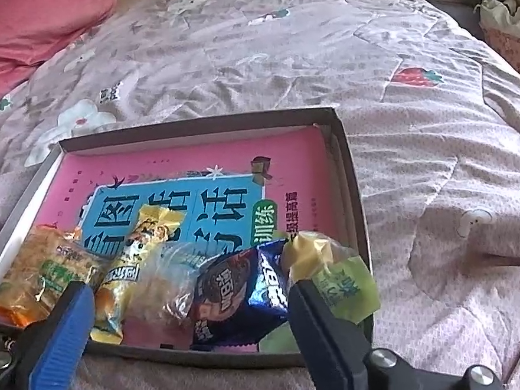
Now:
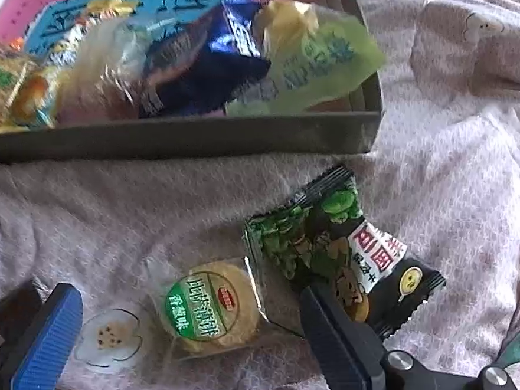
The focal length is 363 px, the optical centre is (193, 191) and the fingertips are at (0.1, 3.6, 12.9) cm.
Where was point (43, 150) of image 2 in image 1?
[113, 352]
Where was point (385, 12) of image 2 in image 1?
[390, 223]
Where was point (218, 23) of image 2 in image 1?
[254, 272]
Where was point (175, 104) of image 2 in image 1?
[221, 336]
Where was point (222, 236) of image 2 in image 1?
out of view
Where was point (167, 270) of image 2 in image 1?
out of view
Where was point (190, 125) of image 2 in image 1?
[233, 356]
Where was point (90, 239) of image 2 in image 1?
out of view
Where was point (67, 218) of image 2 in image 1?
out of view
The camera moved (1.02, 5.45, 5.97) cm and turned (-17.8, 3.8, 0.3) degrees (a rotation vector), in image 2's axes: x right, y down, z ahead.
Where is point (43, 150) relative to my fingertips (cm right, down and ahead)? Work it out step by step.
In image 1: (113, 352)
Lens distortion: too large to triangulate
Depth by eye ≈ 16.7 cm
Right of the camera ≈ -7.4 cm
Down from the camera ≈ -2.0 cm
Offset = (right, down, depth) − fingertips = (-7.4, -2.0, 16.7) − (0.1, 3.6, 12.9) = (-7.5, -5.6, 3.8) cm
Between the fingers? no
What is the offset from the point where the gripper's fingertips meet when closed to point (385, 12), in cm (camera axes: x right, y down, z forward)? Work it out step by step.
In image 1: (390, 223)
Lens distortion: too large to triangulate
Depth by eye ≈ 17.5 cm
Right of the camera ≈ 11.5 cm
Down from the camera ≈ -10.7 cm
Offset = (right, down, depth) − fingertips = (11.5, -10.7, 17.5) − (0.1, 3.6, 12.9) = (11.4, -14.3, 4.6) cm
Between the fingers? no
